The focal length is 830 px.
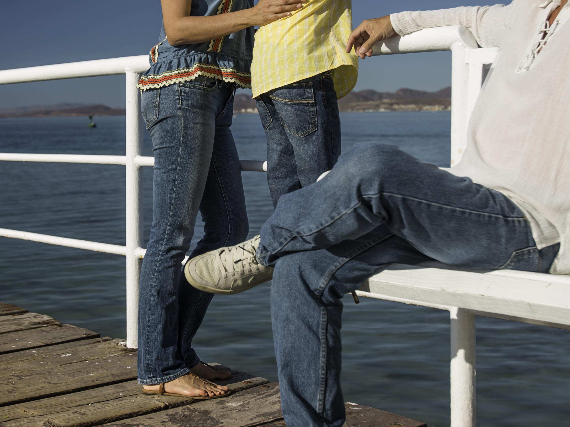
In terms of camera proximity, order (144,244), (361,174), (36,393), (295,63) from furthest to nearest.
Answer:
1. (144,244)
2. (36,393)
3. (295,63)
4. (361,174)

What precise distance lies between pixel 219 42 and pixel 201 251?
1.83 ft

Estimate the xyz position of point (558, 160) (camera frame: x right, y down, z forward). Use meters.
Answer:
(0.41, -0.08, 1.31)

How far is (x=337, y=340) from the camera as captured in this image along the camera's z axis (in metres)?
1.38

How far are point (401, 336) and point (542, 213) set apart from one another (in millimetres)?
4411

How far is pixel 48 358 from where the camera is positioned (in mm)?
2390

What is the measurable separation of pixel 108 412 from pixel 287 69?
35.1 inches

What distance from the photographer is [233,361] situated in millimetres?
4945

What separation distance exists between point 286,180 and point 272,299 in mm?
451

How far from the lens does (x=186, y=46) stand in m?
1.89

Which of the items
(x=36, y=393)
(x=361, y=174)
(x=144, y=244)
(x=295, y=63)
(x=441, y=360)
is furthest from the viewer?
(x=441, y=360)

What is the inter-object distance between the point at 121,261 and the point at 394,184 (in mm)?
8069

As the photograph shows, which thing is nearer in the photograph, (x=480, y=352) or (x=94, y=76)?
(x=94, y=76)

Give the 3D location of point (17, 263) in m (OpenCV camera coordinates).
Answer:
(-2.81, 0.52, 8.51)

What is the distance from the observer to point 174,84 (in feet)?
6.19

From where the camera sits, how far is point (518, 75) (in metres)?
1.38

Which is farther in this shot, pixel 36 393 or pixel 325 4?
pixel 36 393

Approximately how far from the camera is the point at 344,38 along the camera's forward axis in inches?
69.1

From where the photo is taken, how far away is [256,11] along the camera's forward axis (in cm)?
167

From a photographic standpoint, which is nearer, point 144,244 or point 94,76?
point 94,76

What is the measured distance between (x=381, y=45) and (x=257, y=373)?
3287mm

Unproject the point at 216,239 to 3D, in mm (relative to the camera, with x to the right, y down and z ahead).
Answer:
(-175, 65, 2107)

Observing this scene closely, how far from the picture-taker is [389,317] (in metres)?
6.14
